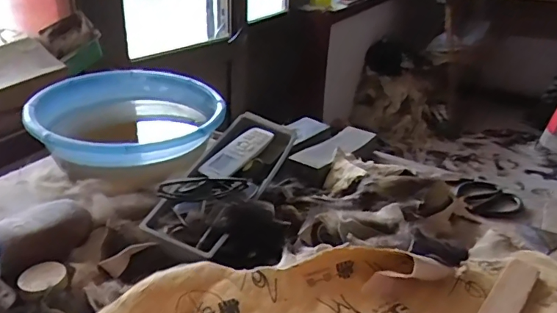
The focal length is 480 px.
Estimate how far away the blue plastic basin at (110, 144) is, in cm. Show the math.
Edges: (22, 118), (225, 118)
True span ≈ 37.9 cm
Span in pixels = 225 − 22 = 203 px
Distance from the camera = focal length × true span ÷ span in pixels = 480 × 37.9 ÷ 203 = 89.6 cm
